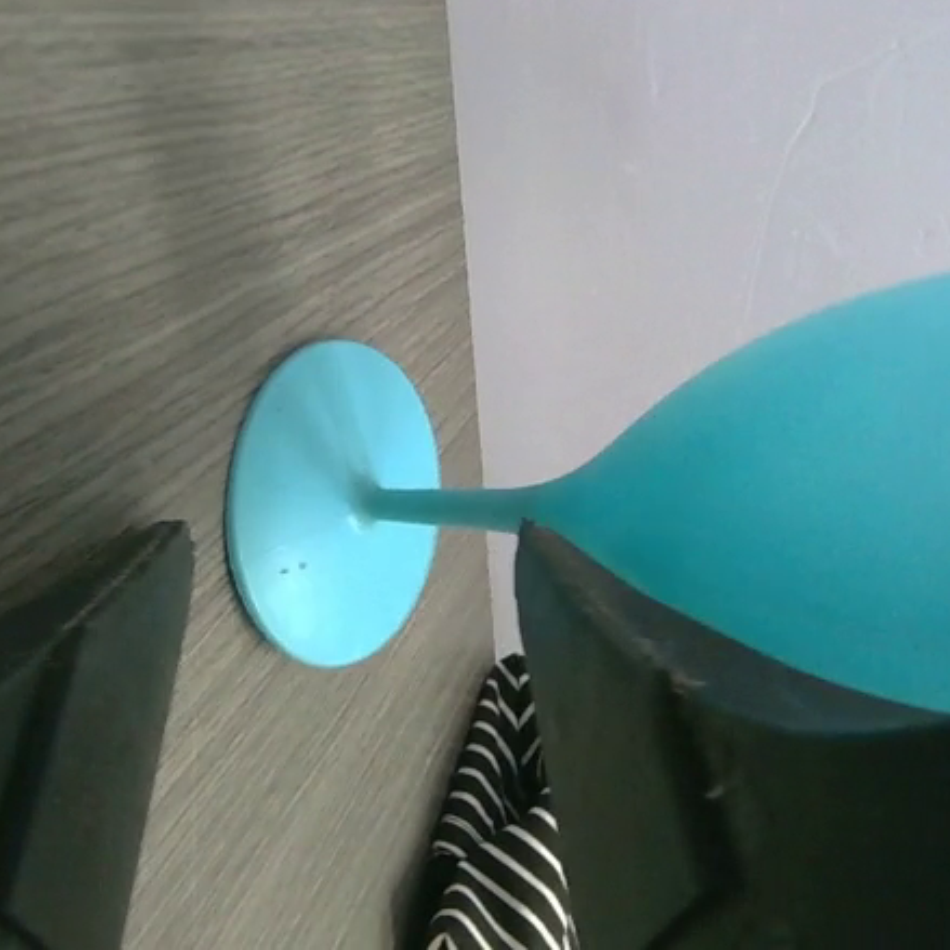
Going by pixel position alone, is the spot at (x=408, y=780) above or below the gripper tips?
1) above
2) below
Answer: 2)
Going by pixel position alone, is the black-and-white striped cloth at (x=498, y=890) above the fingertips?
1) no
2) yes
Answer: 1)
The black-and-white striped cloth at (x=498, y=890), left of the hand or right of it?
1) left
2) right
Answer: 2)
